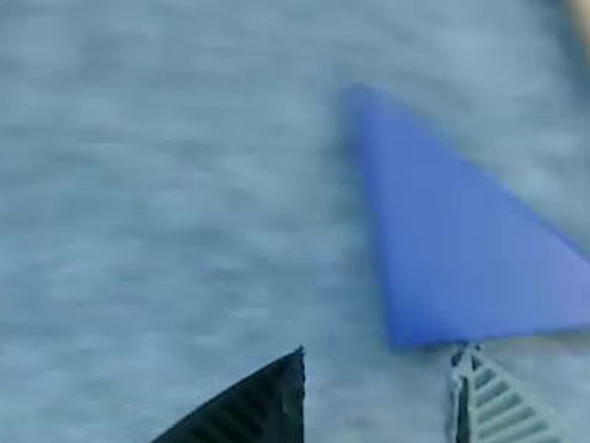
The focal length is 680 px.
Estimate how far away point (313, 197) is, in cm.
12.1
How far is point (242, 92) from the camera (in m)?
0.12
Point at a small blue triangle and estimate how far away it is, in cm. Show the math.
Position in the image: (476, 268)
Endpoints: (391, 340), (509, 194)
Span in the image = sqrt((509 - 391)^2 + (340 - 194)^2) = 188 px
True span ≈ 3.4 cm
Distance from the camera = focal length * true span / span in the image = 680 * 3.4 / 188 = 12.3 cm
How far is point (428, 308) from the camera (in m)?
0.12
